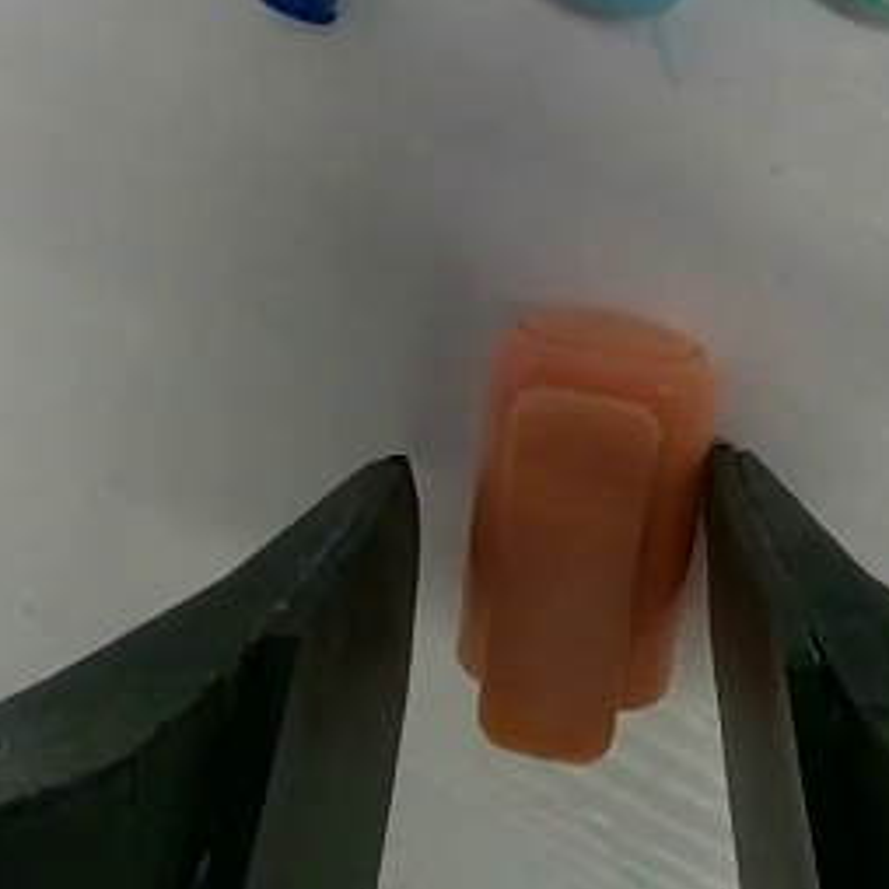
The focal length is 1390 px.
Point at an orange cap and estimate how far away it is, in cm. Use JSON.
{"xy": [607, 397], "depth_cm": 13.7}
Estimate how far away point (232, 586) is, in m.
0.11
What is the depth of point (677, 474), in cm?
14.0
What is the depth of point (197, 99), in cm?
14.8
